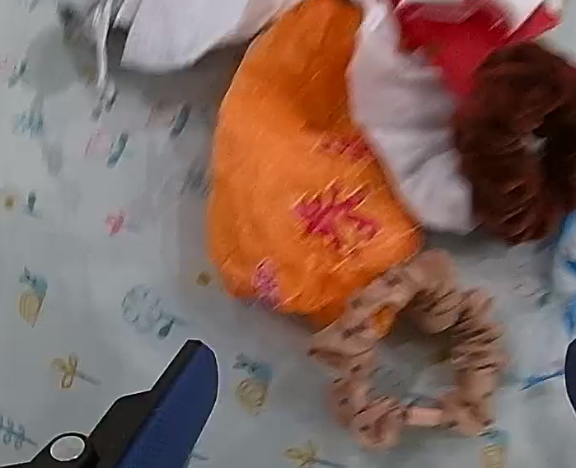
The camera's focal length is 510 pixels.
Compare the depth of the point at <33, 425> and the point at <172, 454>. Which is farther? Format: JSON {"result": "point at <33, 425>"}
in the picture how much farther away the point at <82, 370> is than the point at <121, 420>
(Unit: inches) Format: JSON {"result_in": 3.7}
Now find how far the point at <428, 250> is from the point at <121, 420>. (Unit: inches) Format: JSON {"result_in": 5.7}
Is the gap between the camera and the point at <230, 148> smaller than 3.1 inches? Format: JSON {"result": false}
